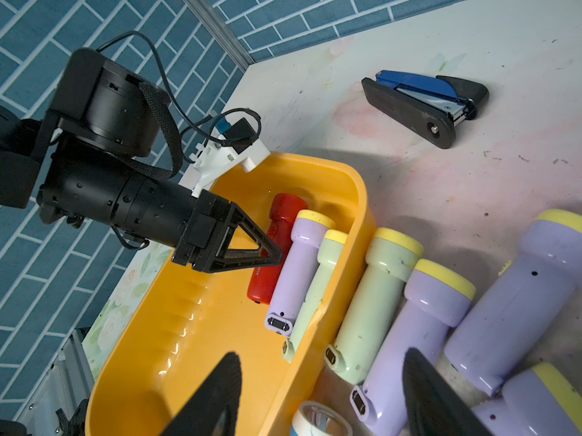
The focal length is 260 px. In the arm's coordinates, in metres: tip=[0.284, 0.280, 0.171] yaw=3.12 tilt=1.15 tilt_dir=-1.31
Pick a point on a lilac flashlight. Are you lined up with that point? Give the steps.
Lilac flashlight: pixel (312, 224)
Spot straight below the gripper: (424, 386)
Offset right in the image ≈ -0.073 m
Offset up in the image ≈ 0.135 m
Image right, in the arm's axes = (cos(yaw), sin(yaw)) = (cos(3.12), sin(3.12)) = (-1.000, 0.022)
Image up, in the arm's axes = (-sin(yaw), cos(yaw)) = (-0.022, -1.000)
Move = offset right × image right + offset up × image up = -0.073 × (-1.000, 0.022) + 0.135 × (-0.022, -1.000) = (0.070, -0.137) m
New position = tip + move = (0.284, 0.280) + (0.070, -0.137) = (0.354, 0.143) m
Distance to move = √(0.070² + (-0.137)²) = 0.154 m
Lined up (within 0.02 m)? 0.154 ≥ 0.02, so no
